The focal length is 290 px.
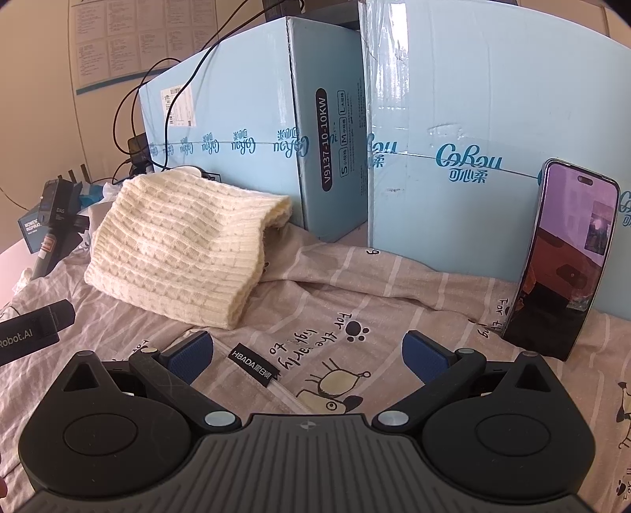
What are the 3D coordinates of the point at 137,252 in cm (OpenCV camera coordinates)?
(-20.1, -1.3, 30.8)

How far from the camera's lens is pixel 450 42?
15.1 centimetres

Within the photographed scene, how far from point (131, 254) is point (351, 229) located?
290mm

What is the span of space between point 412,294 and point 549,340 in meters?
0.133

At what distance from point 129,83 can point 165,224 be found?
1905 mm

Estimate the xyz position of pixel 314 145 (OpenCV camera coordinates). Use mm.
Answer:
(9, -126, 294)

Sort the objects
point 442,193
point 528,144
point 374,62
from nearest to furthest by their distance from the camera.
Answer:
point 528,144 → point 374,62 → point 442,193

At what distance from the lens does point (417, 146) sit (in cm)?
21.0

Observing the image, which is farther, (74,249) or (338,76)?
(74,249)

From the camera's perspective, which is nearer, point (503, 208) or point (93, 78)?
point (503, 208)

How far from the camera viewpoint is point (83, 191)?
2.027 ft

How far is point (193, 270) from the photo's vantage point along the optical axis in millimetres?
288

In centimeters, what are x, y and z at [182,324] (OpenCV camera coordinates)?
(-11.4, 5.6, 25.1)

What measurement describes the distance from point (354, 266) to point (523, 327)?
0.167m

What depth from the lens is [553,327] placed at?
0.174 meters

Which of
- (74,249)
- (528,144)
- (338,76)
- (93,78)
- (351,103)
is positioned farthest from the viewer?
(93,78)

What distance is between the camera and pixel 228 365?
0.703 feet

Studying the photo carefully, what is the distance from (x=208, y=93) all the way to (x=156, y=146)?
26.6 cm

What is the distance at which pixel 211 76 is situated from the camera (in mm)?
317

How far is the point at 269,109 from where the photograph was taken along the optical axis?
0.283 metres

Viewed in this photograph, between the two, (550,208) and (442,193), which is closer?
(550,208)

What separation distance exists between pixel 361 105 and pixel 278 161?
0.132m

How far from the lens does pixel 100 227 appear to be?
299 mm
